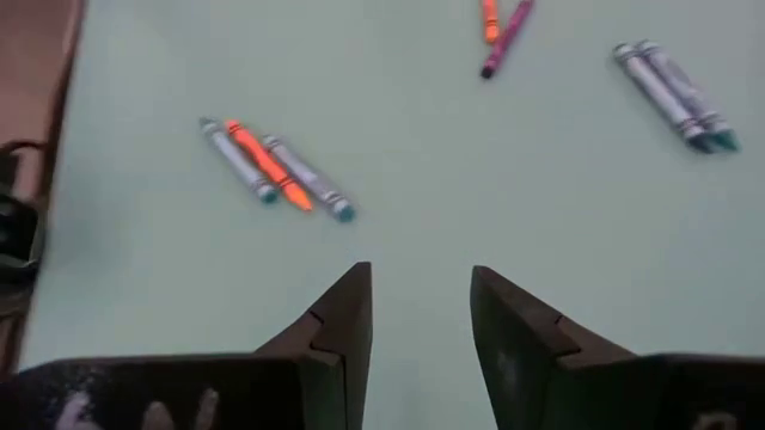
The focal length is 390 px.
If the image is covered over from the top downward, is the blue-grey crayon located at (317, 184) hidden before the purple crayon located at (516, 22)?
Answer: no
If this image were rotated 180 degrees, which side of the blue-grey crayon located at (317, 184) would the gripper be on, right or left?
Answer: left
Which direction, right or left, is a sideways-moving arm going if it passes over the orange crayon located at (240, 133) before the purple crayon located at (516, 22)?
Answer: right
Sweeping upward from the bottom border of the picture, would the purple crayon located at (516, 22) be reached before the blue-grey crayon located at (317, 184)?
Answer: no
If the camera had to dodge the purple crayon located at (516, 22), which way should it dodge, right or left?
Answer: left
